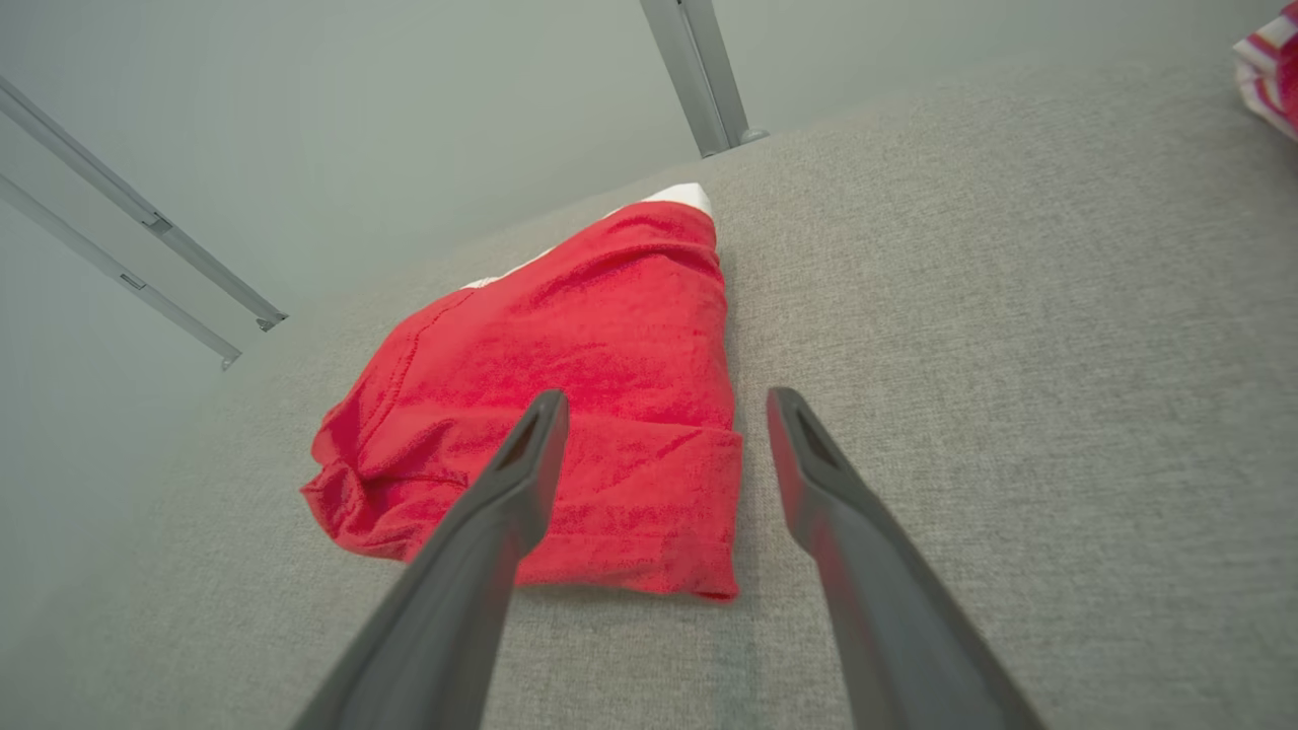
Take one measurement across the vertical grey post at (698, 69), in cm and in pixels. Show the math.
True span: about 6.9 cm
Edges: (673, 80), (727, 58)
Span in pixels = sqrt((727 - 673)^2 + (80 - 58)^2) = 58 px
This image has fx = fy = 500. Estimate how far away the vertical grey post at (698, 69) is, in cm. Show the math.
Distance from the camera = focal length * true span / span in pixels = 500 * 6.9 / 58 = 59.5 cm
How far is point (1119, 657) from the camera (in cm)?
10.9
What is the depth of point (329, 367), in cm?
39.3
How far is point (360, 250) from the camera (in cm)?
90.9
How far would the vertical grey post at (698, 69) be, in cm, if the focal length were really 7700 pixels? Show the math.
Distance from the camera = focal length * true span / span in pixels = 7700 * 6.9 / 58 = 916.0 cm
